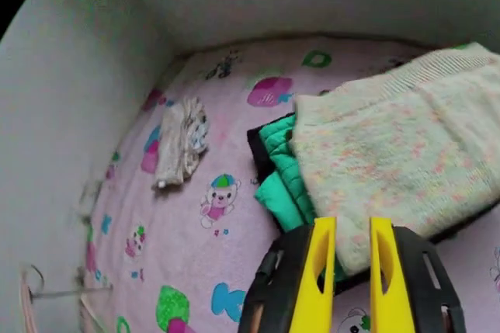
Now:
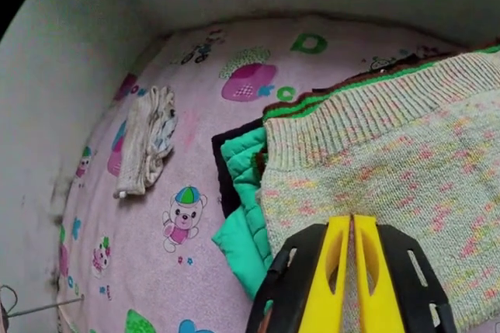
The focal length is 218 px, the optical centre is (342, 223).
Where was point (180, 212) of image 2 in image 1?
[216, 194]
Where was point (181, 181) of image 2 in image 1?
[216, 171]
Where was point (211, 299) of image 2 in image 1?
[245, 261]
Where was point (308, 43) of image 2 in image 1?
[316, 59]
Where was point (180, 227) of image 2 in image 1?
[216, 206]
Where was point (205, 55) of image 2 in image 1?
[227, 72]
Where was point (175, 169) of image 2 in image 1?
[210, 162]
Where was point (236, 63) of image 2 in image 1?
[256, 77]
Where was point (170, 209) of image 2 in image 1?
[207, 194]
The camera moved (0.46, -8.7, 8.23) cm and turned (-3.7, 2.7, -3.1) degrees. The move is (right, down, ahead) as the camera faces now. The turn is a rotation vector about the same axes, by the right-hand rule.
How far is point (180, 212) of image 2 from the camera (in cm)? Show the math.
In image 1: (216, 194)
Lens distortion: too large to triangulate
Depth ≈ 34.1 cm
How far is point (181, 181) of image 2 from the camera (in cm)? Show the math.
In image 1: (216, 171)
Lens distortion: too large to triangulate
Depth ≈ 35.4 cm
